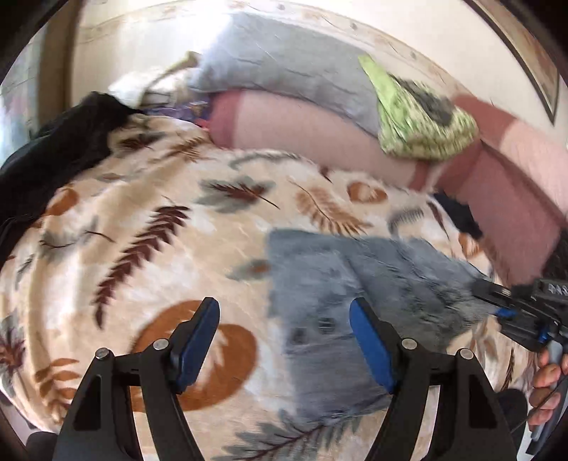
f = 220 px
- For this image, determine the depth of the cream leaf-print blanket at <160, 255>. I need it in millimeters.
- 248 mm
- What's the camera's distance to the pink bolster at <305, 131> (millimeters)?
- 574 mm
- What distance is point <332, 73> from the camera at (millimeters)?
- 468 mm
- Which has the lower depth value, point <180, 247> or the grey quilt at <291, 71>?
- point <180, 247>
